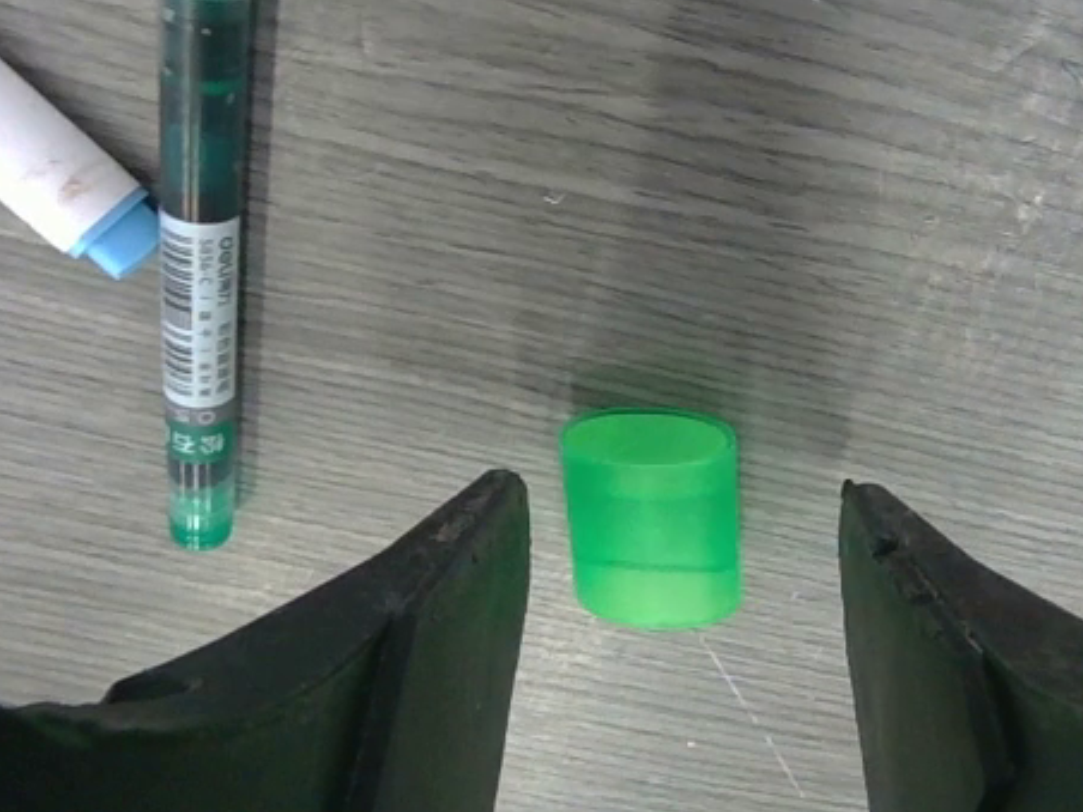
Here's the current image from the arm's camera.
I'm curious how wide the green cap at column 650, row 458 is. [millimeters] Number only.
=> 23
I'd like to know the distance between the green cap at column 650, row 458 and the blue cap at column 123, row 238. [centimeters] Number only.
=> 7.5
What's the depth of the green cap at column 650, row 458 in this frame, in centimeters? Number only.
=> 13.6
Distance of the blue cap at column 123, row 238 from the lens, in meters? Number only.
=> 0.134
